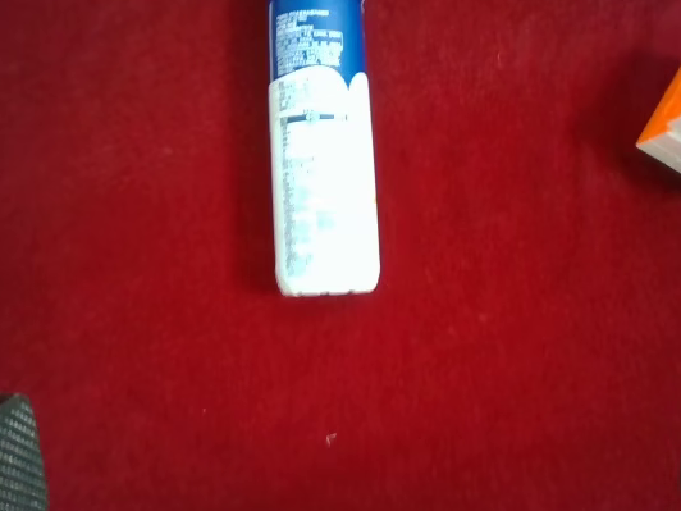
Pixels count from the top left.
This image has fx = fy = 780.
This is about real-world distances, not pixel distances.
Can you measure the spot at (538,446) to the spot at (243,229)? Tell me briefly.
Straight line: 18.8 centimeters.

From the viewpoint of this shot, is the spot at (97,332) under 20 centimeters away?
No.

Depth reading at the spot at (626,36)? Tell me briefly.
Close to 41.3 centimeters.

Is the spot at (329,475) out past 20 centimeters from the camera?
Yes.

Estimate the distance from the camera to the spot at (538,446). Tell me briefly.
Its depth is about 40.5 centimeters.

